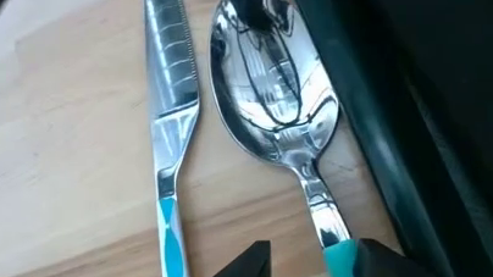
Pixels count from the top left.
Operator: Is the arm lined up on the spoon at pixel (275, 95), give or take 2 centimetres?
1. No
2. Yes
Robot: 1
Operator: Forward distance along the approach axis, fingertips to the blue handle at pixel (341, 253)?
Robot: 0.8 centimetres
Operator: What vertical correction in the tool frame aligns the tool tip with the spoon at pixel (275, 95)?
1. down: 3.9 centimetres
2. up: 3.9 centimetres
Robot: 2
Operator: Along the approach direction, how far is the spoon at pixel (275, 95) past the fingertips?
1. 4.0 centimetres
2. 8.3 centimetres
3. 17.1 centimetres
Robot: 1
